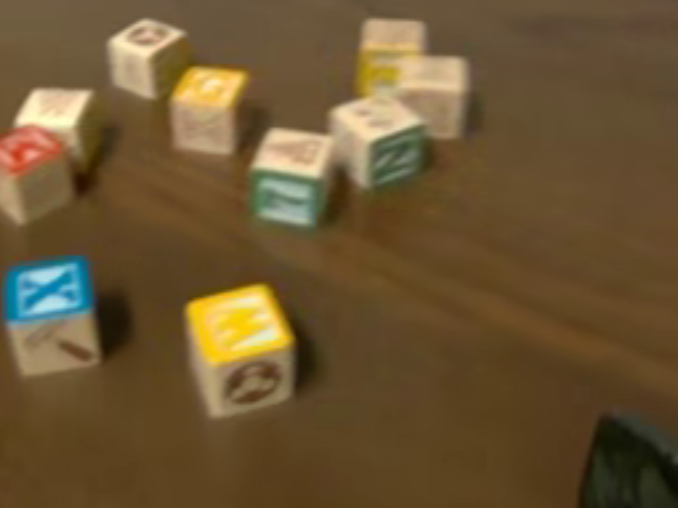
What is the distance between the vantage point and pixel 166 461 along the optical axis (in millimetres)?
294

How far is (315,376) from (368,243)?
0.247ft

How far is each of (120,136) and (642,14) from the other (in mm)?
303

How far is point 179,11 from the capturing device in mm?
525

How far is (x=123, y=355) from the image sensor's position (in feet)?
1.070

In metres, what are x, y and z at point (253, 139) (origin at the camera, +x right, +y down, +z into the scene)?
(-0.043, -0.057, 0.431)

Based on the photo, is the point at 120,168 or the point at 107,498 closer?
the point at 107,498

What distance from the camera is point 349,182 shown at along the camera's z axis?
1.338ft

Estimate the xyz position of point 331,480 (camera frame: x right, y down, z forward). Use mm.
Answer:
(-4, 73, 295)

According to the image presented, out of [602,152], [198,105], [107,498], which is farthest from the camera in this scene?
[602,152]

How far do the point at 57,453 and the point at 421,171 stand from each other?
0.210 meters

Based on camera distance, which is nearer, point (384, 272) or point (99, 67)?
point (384, 272)

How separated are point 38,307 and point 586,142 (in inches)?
10.60

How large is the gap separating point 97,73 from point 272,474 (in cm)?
27.4

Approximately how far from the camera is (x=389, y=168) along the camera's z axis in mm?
401

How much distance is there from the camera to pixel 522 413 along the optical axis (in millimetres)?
321

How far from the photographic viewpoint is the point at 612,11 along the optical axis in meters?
0.527

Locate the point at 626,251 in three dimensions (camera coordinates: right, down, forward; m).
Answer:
(0.112, -0.002, 0.383)

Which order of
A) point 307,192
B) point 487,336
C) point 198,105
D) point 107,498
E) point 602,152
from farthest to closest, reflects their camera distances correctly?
point 602,152 > point 198,105 > point 307,192 > point 487,336 > point 107,498

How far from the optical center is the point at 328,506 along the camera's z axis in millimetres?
288

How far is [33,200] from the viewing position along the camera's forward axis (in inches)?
14.65

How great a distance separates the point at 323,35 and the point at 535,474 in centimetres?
29.0

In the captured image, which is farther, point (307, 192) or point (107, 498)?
point (307, 192)
